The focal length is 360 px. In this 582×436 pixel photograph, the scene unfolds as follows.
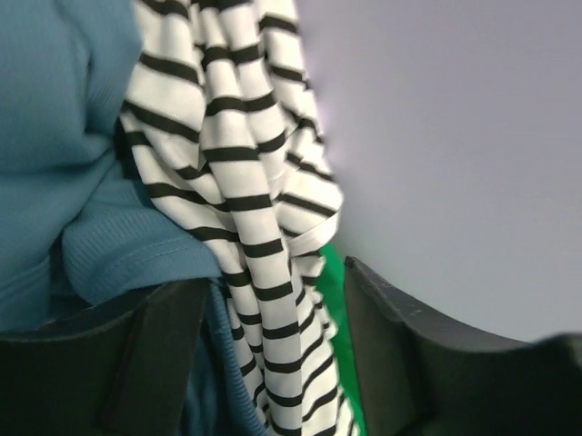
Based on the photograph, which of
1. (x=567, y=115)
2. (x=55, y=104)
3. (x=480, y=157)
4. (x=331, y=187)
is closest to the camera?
(x=55, y=104)

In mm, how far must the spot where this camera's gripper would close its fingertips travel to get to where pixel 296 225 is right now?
35

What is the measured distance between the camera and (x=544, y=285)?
152 mm

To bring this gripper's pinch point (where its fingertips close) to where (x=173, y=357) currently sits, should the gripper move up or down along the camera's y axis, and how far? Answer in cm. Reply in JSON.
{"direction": "down", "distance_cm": 2.3}

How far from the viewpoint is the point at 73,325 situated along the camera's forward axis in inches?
2.90

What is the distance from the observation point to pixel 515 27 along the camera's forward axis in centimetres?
11.3

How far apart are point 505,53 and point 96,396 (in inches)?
5.90

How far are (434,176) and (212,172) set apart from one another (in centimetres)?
9.6

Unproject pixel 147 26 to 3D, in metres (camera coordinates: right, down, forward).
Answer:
(-0.045, -0.062, 0.112)

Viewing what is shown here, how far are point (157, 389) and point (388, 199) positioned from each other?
0.13 m

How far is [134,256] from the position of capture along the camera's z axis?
114mm

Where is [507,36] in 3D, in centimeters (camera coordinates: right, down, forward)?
(7.2, -6.0, 11.6)

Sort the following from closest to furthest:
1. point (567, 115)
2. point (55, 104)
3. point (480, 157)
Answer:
point (55, 104), point (567, 115), point (480, 157)

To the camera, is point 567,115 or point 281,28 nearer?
point 567,115

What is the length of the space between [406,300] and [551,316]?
0.11m

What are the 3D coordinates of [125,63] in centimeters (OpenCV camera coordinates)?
(-4.9, -4.7, 10.5)

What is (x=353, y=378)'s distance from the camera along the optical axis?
9.31 inches

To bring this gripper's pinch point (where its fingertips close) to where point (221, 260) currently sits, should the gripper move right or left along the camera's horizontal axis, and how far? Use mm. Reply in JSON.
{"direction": "left", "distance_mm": 20}

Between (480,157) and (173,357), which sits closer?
(173,357)

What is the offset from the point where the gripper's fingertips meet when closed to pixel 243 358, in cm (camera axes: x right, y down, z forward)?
(-1.4, 4.3, 0.6)

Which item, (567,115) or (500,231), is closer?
(567,115)

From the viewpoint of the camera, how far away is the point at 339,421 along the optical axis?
0.22 m

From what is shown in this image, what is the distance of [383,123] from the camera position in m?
0.16

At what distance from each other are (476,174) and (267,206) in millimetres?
87

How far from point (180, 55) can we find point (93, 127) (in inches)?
1.41

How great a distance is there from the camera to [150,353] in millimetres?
89

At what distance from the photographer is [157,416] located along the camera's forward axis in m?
0.09
